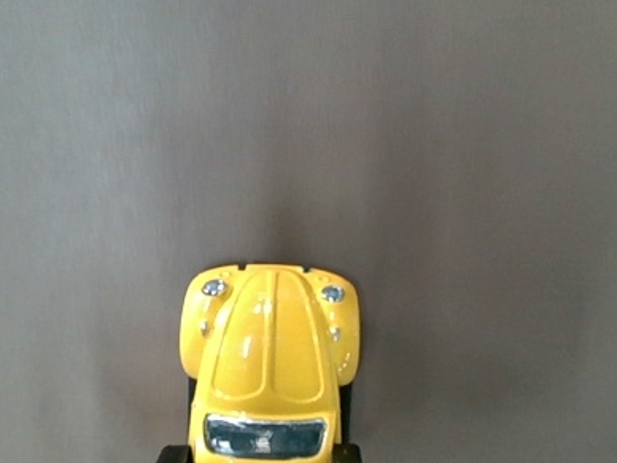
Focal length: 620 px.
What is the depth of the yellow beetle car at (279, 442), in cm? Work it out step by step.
Actual size ≈ 3.4 cm
Opposite edges: (190, 442), (334, 442)
Apparent size = 334 - 190 = 144 px
Depth = focal length · actual size / apparent size = 620 · 3.4 / 144 = 14.6 cm
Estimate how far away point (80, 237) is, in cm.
17.2
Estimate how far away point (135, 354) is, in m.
0.177
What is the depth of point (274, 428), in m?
0.141
